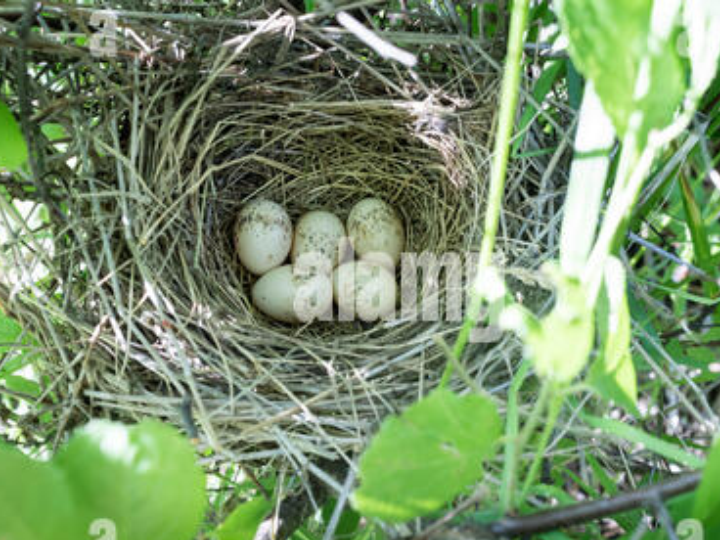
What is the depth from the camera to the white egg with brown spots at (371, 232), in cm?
43.1
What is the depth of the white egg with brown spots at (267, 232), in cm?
42.1
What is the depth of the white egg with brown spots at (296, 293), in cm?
41.8
